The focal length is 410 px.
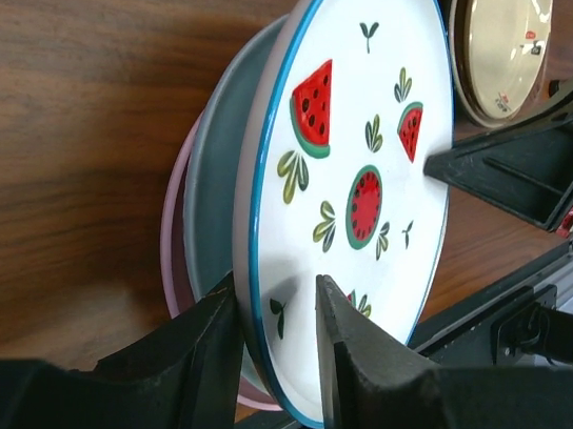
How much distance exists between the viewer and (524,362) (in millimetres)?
520

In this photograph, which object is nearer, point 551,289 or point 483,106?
point 483,106

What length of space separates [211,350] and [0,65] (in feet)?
0.463

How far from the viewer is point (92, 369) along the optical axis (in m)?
0.190

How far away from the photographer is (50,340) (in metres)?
0.177

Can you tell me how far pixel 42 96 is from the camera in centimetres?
16.4

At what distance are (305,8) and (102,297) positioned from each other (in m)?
0.149

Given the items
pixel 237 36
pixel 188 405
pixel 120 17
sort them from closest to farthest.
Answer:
pixel 188 405, pixel 120 17, pixel 237 36

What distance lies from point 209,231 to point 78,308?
0.074 meters

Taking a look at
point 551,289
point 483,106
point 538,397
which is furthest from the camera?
point 551,289

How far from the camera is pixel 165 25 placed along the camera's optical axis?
19.1 cm

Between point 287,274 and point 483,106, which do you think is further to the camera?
point 483,106

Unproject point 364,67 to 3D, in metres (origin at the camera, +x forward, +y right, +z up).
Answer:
(0.177, 0.034, 0.064)

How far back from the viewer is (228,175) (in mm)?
161

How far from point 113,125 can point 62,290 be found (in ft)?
0.243

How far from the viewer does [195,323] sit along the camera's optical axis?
0.095 m

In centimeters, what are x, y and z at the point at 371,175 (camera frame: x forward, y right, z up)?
(20.8, 4.3, 2.0)

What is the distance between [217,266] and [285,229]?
33 mm

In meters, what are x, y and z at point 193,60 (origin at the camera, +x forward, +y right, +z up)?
(0.201, -0.045, 0.075)

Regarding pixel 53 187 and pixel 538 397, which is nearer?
pixel 538 397

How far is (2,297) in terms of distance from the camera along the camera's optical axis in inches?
6.48

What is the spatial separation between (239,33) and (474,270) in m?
0.348

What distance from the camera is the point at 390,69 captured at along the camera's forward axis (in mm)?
196
